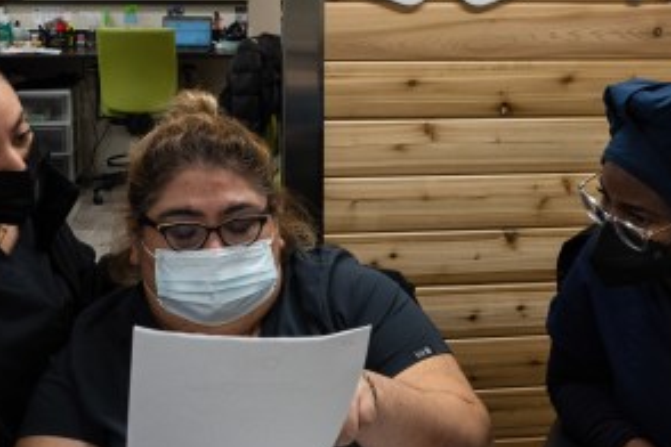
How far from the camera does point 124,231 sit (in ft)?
5.61

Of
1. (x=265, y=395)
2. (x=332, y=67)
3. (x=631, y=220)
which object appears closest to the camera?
(x=265, y=395)

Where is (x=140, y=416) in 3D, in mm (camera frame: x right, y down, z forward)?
(-206, 203, 1179)

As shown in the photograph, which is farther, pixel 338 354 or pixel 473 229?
pixel 473 229

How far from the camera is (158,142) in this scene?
167 centimetres

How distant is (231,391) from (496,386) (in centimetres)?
148

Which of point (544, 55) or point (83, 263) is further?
point (544, 55)

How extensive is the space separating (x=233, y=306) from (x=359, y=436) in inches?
10.2

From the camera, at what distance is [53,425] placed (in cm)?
154

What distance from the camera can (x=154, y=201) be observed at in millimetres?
1618

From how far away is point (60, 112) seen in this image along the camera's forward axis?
23.7ft

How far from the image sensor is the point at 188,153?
1630 mm

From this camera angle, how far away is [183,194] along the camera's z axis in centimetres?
160

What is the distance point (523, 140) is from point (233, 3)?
693cm

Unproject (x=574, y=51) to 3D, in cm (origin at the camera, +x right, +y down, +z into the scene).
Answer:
(52, -38, 237)

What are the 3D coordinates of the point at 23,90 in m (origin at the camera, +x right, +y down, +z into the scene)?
(-2.03, -0.87, 7.16)

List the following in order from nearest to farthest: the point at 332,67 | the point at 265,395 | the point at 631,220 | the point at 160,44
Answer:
the point at 265,395
the point at 631,220
the point at 332,67
the point at 160,44

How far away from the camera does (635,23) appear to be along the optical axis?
93.3 inches

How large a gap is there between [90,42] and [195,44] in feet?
2.76

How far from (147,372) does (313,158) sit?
124cm

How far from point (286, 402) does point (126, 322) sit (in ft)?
1.79

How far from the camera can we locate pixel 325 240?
241 centimetres
